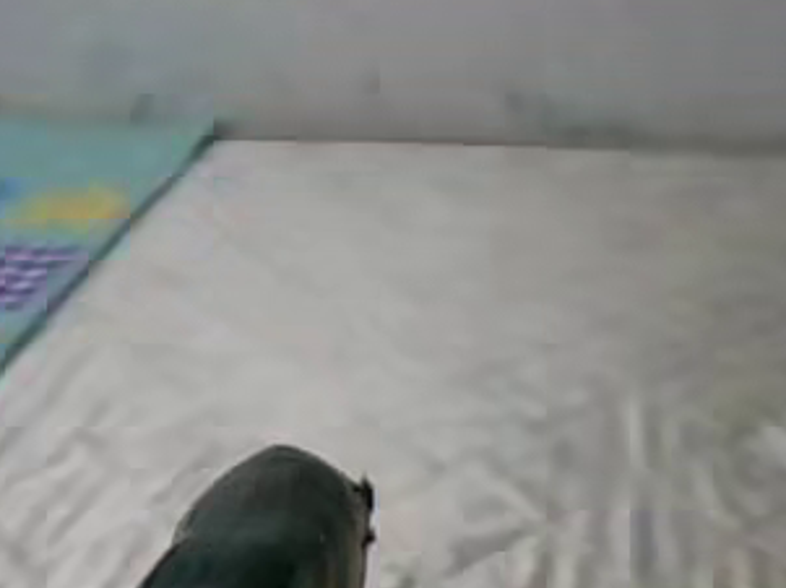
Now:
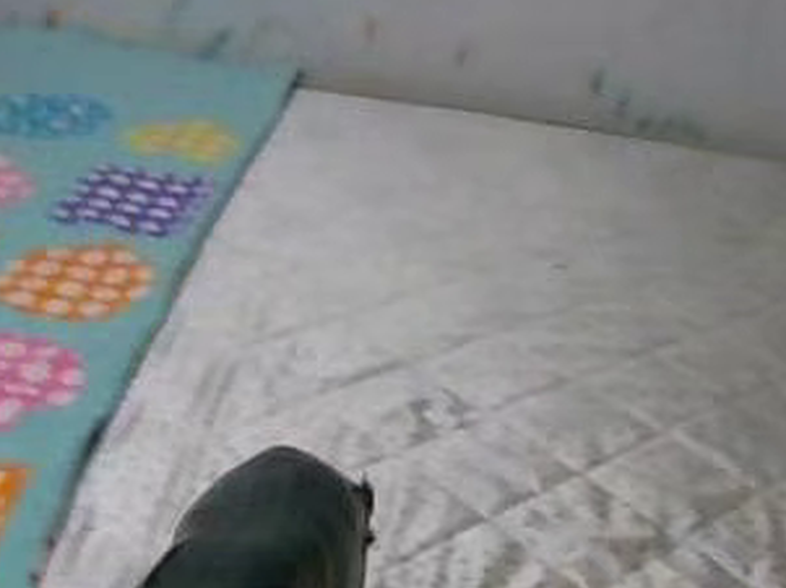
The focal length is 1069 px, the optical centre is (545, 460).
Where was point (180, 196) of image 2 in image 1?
[50, 265]
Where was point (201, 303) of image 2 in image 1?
[25, 373]
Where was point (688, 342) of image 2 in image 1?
[533, 364]
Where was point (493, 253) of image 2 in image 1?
[352, 289]
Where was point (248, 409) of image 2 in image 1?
[23, 481]
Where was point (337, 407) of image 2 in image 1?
[117, 470]
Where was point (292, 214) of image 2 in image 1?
[156, 271]
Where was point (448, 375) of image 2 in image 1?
[249, 426]
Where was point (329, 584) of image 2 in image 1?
on the gripper
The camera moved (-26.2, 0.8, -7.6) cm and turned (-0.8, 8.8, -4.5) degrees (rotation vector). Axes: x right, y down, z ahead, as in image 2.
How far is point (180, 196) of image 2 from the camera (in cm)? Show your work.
Same point in image 1: (50, 265)
Lens distortion: small
With the camera's turn undone = (50, 265) rotated by (0.8, -8.8, 4.5) degrees = (-148, 183)
Shift in x = -148 - 180 = -328 px
Pixels from centre = -148 - 545 = -693 px
Depth = (focal length · move right - pixels from centre · move ahead) / shift = (1069 · (-26.2) - (-693) · (-7.6)) / (-328) = (-28007.8 - 5266.8) / (-328) = -33274.6 / (-328) = 101.4 cm
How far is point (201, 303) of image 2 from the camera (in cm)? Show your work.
Same point in image 1: (25, 373)
Lens distortion: small
With the camera's turn undone = (25, 373) rotated by (0.8, -8.8, 4.5) degrees = (-187, 298)
Shift in x = -187 - 201 = -388 px
Pixels from centre = -187 - 545 = -732 px
Depth = (focal length · move right - pixels from centre · move ahead) / shift = (1069 · (-26.2) - (-732) · (-7.6)) / (-388) = (-28007.8 - 5563.2) / (-388) = -33571 / (-388) = 86.5 cm
